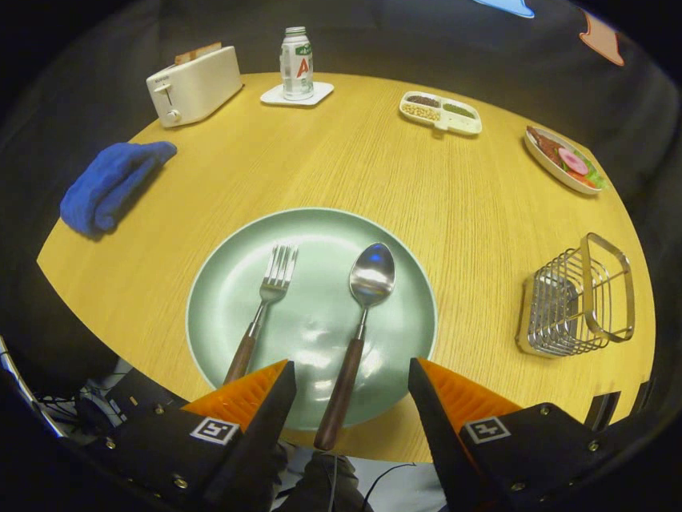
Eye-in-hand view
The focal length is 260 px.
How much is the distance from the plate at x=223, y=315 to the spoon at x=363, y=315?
12 centimeters
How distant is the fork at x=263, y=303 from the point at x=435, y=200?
24 centimeters
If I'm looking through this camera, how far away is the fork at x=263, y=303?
21 centimeters
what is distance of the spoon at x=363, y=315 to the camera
21 centimeters
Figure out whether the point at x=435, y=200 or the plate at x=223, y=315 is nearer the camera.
the plate at x=223, y=315
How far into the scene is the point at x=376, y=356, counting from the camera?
19 centimeters
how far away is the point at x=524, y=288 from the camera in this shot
23 centimeters
